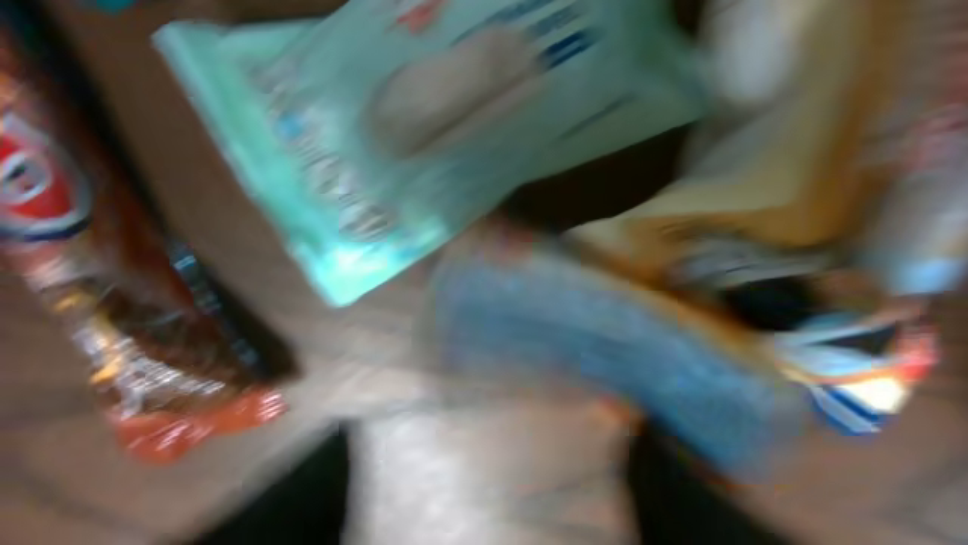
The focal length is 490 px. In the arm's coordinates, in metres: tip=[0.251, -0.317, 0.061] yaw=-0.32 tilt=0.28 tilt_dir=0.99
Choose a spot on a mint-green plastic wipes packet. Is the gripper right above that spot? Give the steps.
Mint-green plastic wipes packet: at (387, 111)
Spot straight below the gripper: (468, 336)
Offset right in the image ≈ -0.021 m
Offset up in the image ≈ 0.067 m
Image right, in the arm's axes = (cos(yaw), sin(yaw)) = (cos(-0.32), sin(-0.32)) = (0.949, -0.315)
Image up, in the arm's axes = (-sin(yaw), cos(yaw)) = (0.315, 0.949)
Move = offset right × image right + offset up × image up = -0.021 × (0.949, -0.315) + 0.067 × (0.315, 0.949) = (0.001, 0.070) m
New position = tip + move = (0.251, -0.317) + (0.001, 0.070) = (0.252, -0.247) m
Distance to move = √(0.001² + 0.070²) = 0.070 m
Lined up (within 0.02 m)? 0.070 ≥ 0.02, so no
